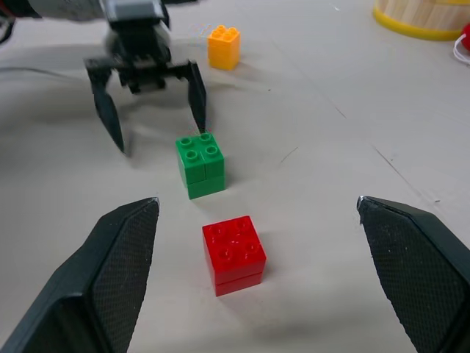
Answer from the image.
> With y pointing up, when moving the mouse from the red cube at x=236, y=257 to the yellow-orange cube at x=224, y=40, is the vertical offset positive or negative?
Positive.
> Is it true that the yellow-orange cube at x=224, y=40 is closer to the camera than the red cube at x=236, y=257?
No.
